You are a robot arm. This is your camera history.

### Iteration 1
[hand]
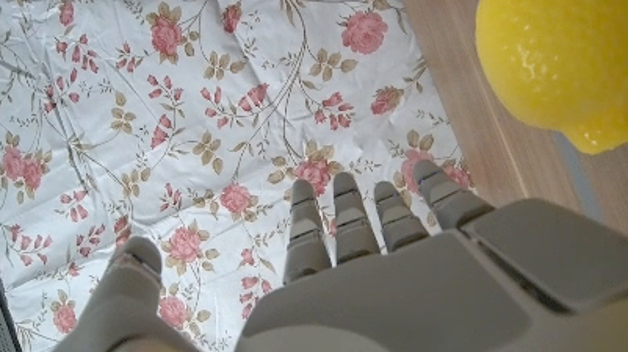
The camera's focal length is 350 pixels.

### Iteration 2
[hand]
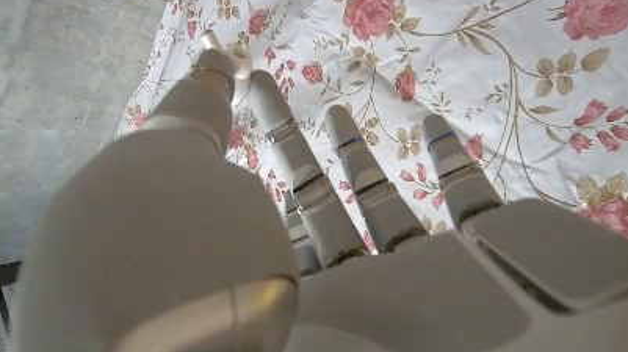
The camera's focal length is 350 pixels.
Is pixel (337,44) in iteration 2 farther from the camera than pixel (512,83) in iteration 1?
Yes.
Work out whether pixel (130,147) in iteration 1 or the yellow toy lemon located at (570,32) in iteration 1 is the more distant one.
pixel (130,147) in iteration 1
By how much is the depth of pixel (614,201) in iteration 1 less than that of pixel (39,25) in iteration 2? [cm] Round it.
58
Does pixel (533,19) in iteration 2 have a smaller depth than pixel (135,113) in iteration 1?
Yes.
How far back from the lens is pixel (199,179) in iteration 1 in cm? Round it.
57
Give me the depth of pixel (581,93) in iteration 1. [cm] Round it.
13
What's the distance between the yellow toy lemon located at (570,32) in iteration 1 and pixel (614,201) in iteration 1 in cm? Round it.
13
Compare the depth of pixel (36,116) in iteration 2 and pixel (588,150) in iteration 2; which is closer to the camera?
pixel (588,150) in iteration 2
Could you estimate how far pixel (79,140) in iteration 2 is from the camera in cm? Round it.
105
